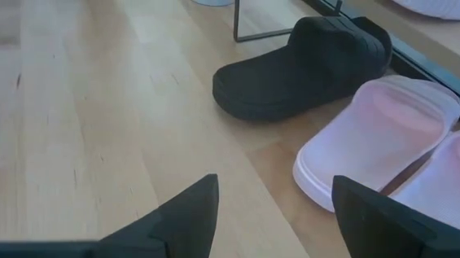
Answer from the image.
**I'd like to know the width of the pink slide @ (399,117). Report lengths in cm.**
8.8 cm

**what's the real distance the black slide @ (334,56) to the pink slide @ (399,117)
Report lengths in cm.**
11.3 cm

